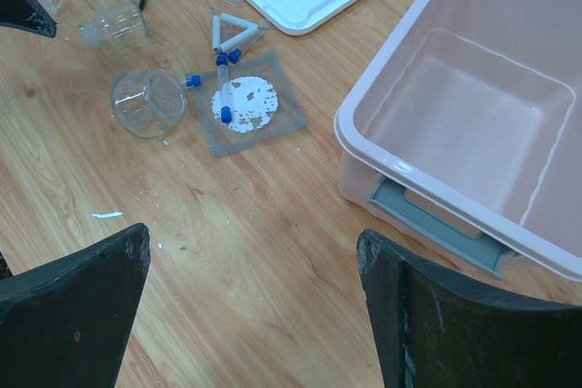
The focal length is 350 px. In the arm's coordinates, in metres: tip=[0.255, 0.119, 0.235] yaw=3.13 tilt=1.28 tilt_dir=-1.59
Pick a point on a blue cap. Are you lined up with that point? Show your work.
Blue cap: pixel (225, 117)
Where the gripper would land if lowered straight down: (253, 295)
Gap right in the image ~ -0.036 m
Gap up in the image ~ 0.205 m
Image right, in the arm's axes = (cos(yaw), sin(yaw)) = (cos(3.13), sin(3.13)) = (-1.000, 0.012)
Image up, in the arm's axes = (-sin(yaw), cos(yaw)) = (-0.012, -1.000)
Move = gap right * image right + gap up * image up = -0.036 * (-1.000, 0.012) + 0.205 * (-0.012, -1.000) = (0.034, -0.205) m
New position = tip + move = (0.255, 0.119) + (0.034, -0.205) = (0.289, -0.086) m
Distance to move = sqrt(0.034**2 + (-0.205)**2) = 0.208 m
Lined up (within 0.02 m)? 0.208 >= 0.02, so no
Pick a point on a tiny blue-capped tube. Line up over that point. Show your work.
Tiny blue-capped tube: pixel (223, 76)
Where the gripper would land if lowered straight down: (253, 295)
Gap right in the image ~ -0.043 m
Gap up in the image ~ 0.271 m
Image right, in the arm's axes = (cos(yaw), sin(yaw)) = (cos(3.13), sin(3.13)) = (-1.000, 0.012)
Image up, in the arm's axes = (-sin(yaw), cos(yaw)) = (-0.012, -1.000)
Move = gap right * image right + gap up * image up = -0.043 * (-1.000, 0.012) + 0.271 * (-0.012, -1.000) = (0.040, -0.272) m
New position = tip + move = (0.255, 0.119) + (0.040, -0.272) = (0.295, -0.153) m
Distance to move = sqrt(0.040**2 + (-0.272)**2) = 0.275 m
Lined up before moving (within 0.02 m)? 0.275 >= 0.02, so no
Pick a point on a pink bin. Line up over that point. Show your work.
Pink bin: pixel (473, 119)
Where the gripper would land if lowered straight down: (253, 295)
Gap right in the image ~ 0.269 m
Gap up in the image ~ 0.209 m
Image right, in the arm's axes = (cos(yaw), sin(yaw)) = (cos(3.13), sin(3.13)) = (-1.000, 0.012)
Image up, in the arm's axes = (-sin(yaw), cos(yaw)) = (-0.012, -1.000)
Move = gap right * image right + gap up * image up = 0.269 * (-1.000, 0.012) + 0.209 * (-0.012, -1.000) = (-0.272, -0.206) m
New position = tip + move = (0.255, 0.119) + (-0.272, -0.206) = (-0.017, -0.087) m
Distance to move = sqrt((-0.272)**2 + (-0.206)**2) = 0.341 m
Lined up before moving (within 0.02 m)? 0.341 >= 0.02, so no
